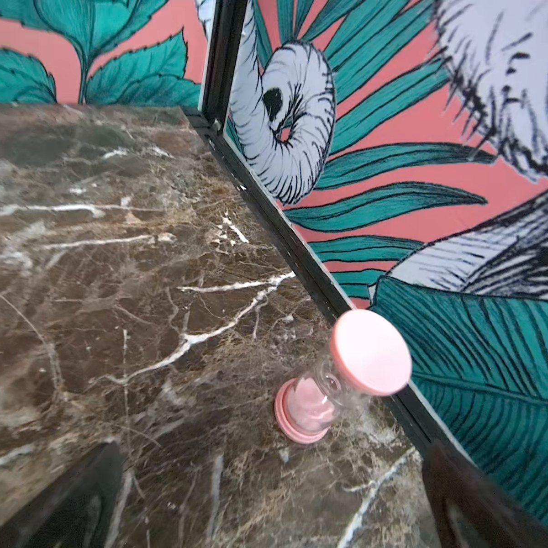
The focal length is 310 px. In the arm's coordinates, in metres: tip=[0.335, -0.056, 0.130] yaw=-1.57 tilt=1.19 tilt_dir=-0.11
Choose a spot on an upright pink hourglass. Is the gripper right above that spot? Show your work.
Upright pink hourglass: pixel (338, 380)
Going straight down, the gripper lands at: (211, 511)
Error right in the image ≈ 0.050 m
Error up in the image ≈ 0.046 m
Image right, in the arm's axes = (cos(yaw), sin(yaw)) = (cos(-1.57), sin(-1.57)) = (0.001, -1.000)
Image up, in the arm's axes = (-sin(yaw), cos(yaw)) = (1.000, 0.001)
Move = error right × image right + error up × image up = 0.050 × (0.001, -1.000) + 0.046 × (1.000, 0.001) = (0.046, -0.050) m
Goal = tip + move = (0.335, -0.056) + (0.046, -0.050) = (0.381, -0.106) m
Distance to move = √(0.046² + (-0.050)²) = 0.068 m
Lined up (within 0.02 m)? 0.068 ≥ 0.02, so no
